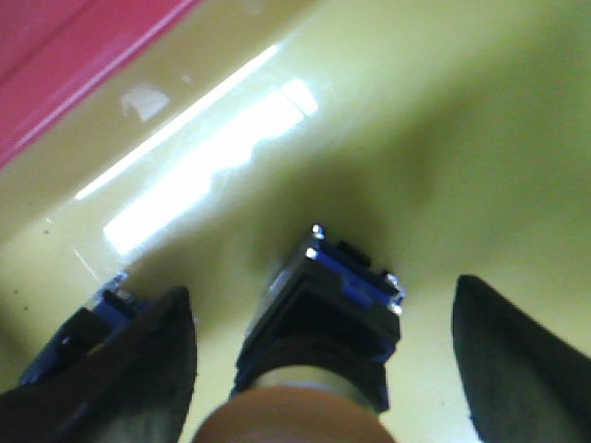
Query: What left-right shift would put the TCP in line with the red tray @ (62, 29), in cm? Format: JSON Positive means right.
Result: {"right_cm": -7.4}
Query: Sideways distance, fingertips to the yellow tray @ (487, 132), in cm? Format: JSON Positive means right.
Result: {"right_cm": 4.4}
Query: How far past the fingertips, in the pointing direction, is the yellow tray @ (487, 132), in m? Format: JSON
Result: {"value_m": 0.040}
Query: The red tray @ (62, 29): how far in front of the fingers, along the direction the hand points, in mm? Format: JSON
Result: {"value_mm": 49}
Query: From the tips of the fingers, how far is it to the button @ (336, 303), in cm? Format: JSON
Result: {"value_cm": 0.5}
